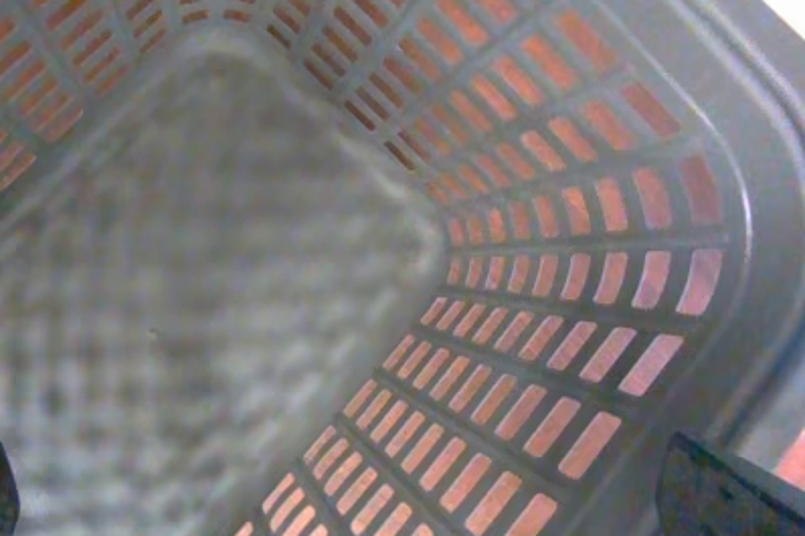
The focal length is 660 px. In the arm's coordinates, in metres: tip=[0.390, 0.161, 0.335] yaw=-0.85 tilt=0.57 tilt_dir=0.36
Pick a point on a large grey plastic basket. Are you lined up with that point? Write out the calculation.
Large grey plastic basket: pixel (162, 140)
Where the gripper would land: (224, 331)
Gap right in the image ≈ -0.039 m
Gap up in the image ≈ 0.116 m
Image right, in the arm's axes = (cos(yaw), sin(yaw)) = (cos(-0.85), sin(-0.85)) = (0.660, -0.751)
Image up, in the arm's axes = (-sin(yaw), cos(yaw)) = (0.751, 0.660)
Move = gap right · image right + gap up · image up = -0.039 · (0.660, -0.751) + 0.116 · (0.751, 0.660) = (0.061, 0.106) m
Target = tip + move = (0.390, 0.161) + (0.061, 0.106) = (0.451, 0.267) m
Length of the move = √(0.061² + 0.106²) = 0.122 m
Lined up (within 0.02 m)? 0.122 ≥ 0.02, so no
